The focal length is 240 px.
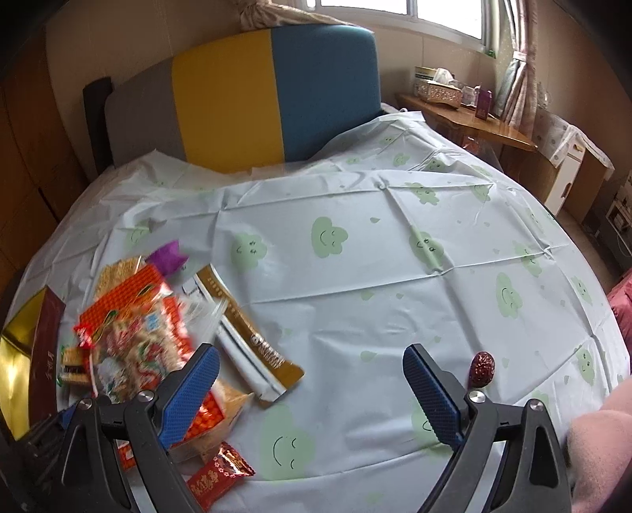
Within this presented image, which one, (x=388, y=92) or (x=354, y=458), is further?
(x=388, y=92)

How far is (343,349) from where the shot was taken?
0.208 m

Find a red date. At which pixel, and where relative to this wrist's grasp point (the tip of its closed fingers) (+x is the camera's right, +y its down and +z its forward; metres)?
[482,369], offset (0.149, 0.045, 0.031)

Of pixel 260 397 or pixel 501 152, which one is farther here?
pixel 501 152

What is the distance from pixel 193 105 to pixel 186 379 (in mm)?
934

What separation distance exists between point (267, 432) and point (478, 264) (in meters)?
0.296

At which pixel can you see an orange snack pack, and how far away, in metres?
[209, 414], 0.138 metres

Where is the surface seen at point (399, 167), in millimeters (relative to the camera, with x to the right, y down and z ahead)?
(226, -271, 538)

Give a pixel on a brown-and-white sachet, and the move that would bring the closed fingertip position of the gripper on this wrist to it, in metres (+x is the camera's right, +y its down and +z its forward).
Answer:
[253,339], offset (-0.052, 0.021, 0.078)

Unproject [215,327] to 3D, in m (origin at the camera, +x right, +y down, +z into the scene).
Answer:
(-0.091, 0.050, 0.216)

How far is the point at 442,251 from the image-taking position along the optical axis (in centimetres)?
27.0

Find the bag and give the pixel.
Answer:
[130, 336]

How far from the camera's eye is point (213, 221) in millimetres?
327

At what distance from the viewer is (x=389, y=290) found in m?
0.243

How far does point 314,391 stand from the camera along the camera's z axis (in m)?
0.185

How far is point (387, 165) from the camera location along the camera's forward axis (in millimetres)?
574

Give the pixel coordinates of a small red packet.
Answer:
(221, 470)

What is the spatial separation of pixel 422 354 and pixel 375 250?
19.9cm

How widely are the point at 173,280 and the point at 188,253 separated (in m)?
0.044

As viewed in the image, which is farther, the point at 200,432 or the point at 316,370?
the point at 316,370

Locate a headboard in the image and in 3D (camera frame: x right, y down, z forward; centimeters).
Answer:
[245,99], at (-22.3, -61.2, 65.7)

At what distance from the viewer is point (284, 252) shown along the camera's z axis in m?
0.283

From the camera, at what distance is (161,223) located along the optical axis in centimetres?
33.1
